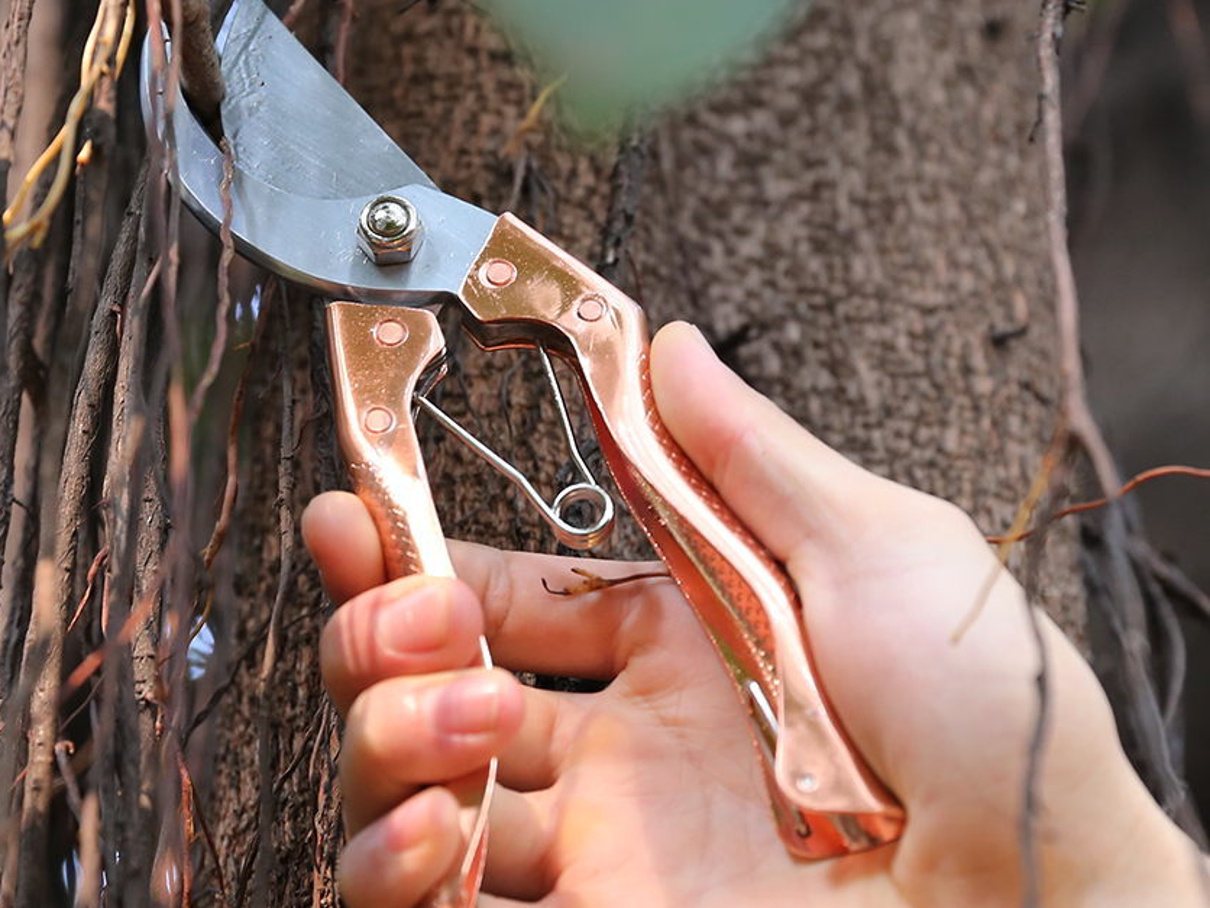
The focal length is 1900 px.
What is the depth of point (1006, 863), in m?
0.316
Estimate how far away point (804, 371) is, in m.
0.462
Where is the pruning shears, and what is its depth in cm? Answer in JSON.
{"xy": [508, 297], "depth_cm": 37.1}
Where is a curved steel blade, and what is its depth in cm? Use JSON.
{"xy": [314, 175], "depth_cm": 38.6}
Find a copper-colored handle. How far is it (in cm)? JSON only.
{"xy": [401, 524], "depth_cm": 34.6}
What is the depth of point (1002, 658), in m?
0.318
